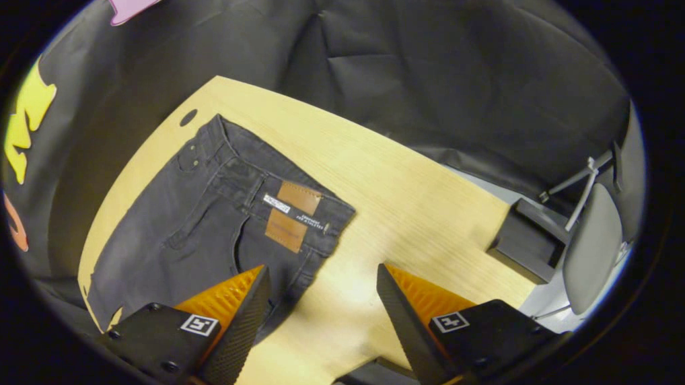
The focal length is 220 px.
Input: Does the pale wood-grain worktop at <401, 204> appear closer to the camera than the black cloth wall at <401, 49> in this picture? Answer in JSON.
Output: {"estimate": true}
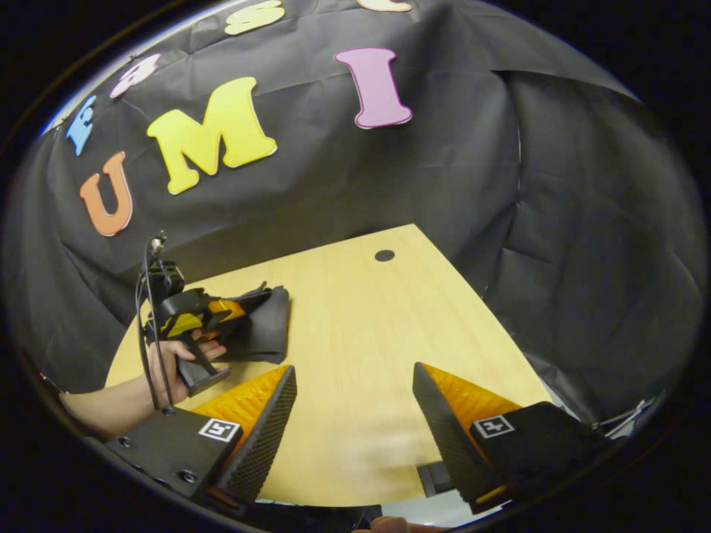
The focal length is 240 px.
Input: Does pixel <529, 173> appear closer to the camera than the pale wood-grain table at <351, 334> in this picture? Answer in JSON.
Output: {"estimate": false}
